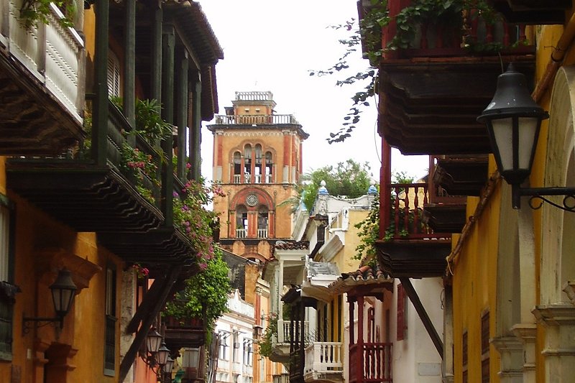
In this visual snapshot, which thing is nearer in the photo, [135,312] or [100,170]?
[100,170]

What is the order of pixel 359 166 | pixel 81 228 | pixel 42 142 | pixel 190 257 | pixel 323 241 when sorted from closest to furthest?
pixel 42 142 → pixel 81 228 → pixel 190 257 → pixel 323 241 → pixel 359 166

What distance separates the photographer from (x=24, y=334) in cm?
1212

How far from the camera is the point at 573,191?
6234 millimetres

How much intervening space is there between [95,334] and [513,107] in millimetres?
10616

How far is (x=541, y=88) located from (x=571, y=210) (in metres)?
1.85

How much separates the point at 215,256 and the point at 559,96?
15.6 meters

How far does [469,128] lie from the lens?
31.7ft

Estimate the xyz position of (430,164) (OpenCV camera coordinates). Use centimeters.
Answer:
(183, -35, 1562)

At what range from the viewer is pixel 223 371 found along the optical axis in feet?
231

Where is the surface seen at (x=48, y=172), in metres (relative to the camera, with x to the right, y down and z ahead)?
(-2.24, -0.17, 11.42)

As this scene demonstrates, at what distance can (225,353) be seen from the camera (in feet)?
232

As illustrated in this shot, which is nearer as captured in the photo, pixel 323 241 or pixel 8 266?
pixel 8 266

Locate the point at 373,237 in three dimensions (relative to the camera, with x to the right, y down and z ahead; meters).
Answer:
(1.42, 0.76, 20.17)

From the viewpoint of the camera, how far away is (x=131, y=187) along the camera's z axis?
12383 millimetres

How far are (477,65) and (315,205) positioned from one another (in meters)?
36.3

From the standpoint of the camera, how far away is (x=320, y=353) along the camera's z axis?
1291 inches

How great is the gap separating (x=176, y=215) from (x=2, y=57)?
8860mm

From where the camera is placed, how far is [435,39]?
8.85 m

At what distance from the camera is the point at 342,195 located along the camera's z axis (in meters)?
47.6

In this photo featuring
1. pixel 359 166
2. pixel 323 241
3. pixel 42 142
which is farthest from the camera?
pixel 359 166

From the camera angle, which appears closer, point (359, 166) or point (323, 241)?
point (323, 241)

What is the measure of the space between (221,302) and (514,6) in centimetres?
2202
